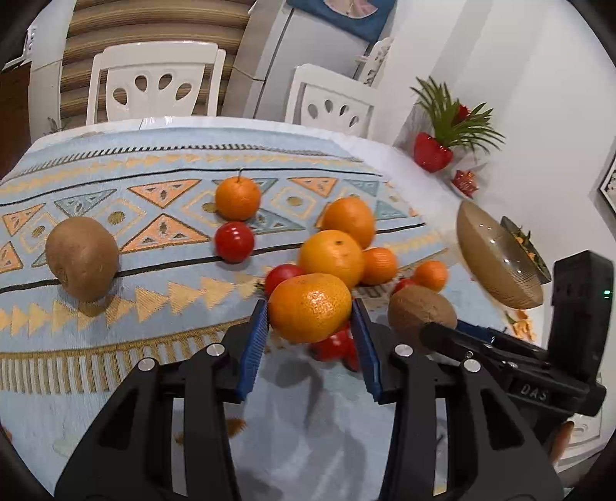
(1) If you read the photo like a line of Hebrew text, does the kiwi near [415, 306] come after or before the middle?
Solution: before
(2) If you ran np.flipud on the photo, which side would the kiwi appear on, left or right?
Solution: right
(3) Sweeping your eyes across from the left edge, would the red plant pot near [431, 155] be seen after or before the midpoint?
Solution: after
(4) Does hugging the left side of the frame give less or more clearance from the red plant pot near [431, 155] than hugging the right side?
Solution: more
